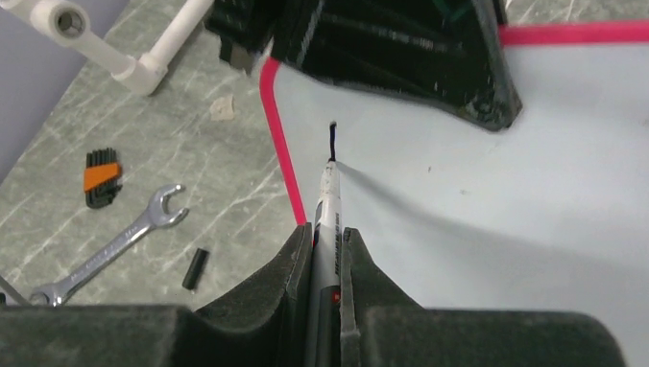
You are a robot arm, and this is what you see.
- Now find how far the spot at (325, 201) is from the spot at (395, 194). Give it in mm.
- approximately 51 millimeters
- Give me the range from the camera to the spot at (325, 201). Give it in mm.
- approximately 156 millimeters
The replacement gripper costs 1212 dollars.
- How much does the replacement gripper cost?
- 1212 dollars
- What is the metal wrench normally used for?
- It is normally used for tightening or loosening nuts and bolts.
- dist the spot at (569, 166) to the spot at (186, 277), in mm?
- approximately 373 millimeters
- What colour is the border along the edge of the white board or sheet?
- The border is pink.
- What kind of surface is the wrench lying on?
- It is lying on a grey surface with pale, marble-like veins.
